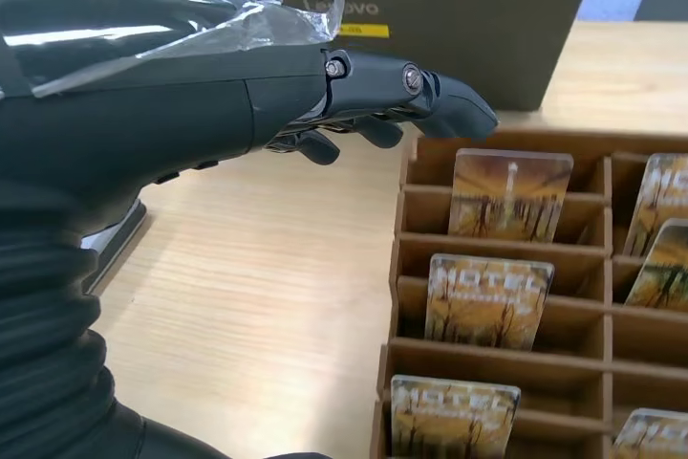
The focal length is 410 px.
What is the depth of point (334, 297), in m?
0.310
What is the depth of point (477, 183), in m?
0.200
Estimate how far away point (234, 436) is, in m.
0.255
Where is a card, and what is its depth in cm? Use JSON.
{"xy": [510, 184], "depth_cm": 19.8}
